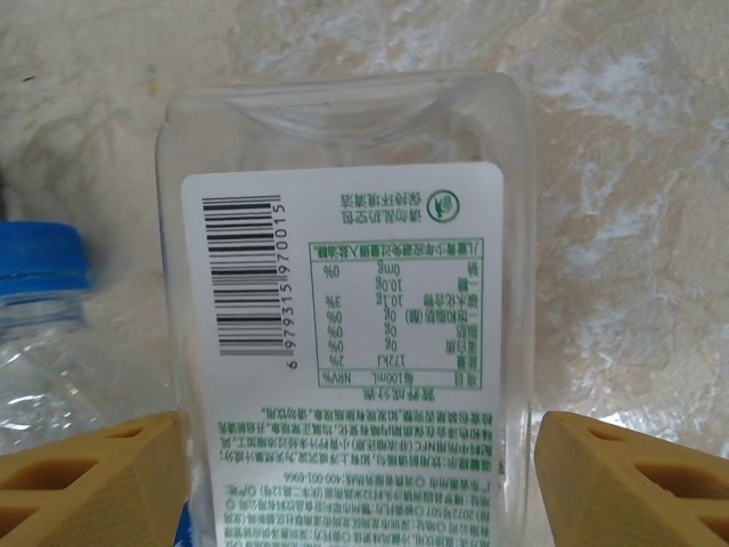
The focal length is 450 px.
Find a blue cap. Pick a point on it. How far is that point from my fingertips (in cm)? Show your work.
Where the fingertips would meet: at (365, 432), depth: about 9.4 cm
Blue cap: at (41, 253), depth: about 10.6 cm
Ahead = object depth - fingertip depth = 10.6 - 9.4 = 1.2 cm
Right of the fingertips: about -7.7 cm
Down from the fingertips: about -3.8 cm
Distance = sqrt(ahead^2 + right^2 + down^2) = sqrt(1.2^2 + (-7.7)^2 + (-3.8)^2) = 8.7 cm
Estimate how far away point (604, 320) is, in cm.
10.8
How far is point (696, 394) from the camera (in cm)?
10.8
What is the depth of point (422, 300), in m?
0.072
